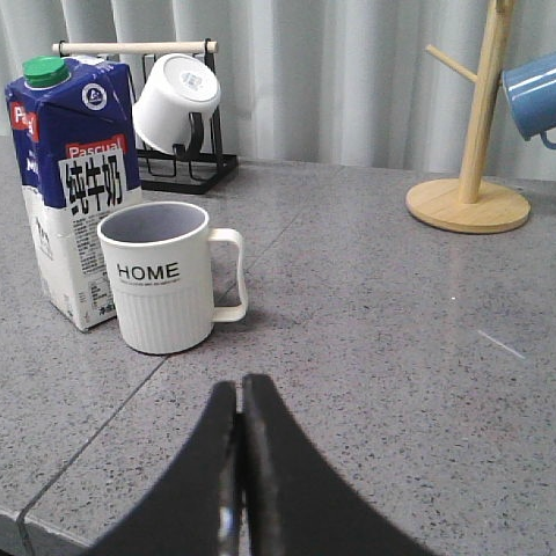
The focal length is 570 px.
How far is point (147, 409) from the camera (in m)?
0.39
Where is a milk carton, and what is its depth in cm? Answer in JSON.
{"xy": [70, 103], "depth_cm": 39.9}
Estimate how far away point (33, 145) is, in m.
0.41
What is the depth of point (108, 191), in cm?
44.3
